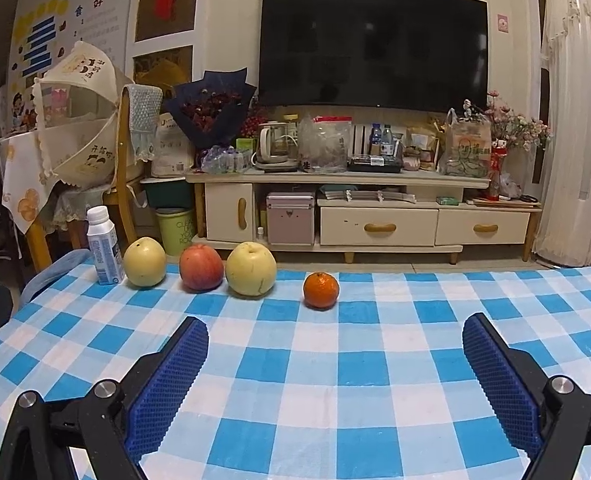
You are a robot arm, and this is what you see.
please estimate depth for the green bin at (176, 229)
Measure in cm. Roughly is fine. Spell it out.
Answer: one hundred sixty-four centimetres
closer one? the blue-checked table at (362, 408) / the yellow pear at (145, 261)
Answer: the blue-checked table
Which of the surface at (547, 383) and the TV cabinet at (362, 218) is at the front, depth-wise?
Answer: the surface at (547, 383)
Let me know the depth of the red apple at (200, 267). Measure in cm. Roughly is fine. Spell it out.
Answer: forty-nine centimetres
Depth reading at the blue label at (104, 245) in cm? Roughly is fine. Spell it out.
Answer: forty-nine centimetres
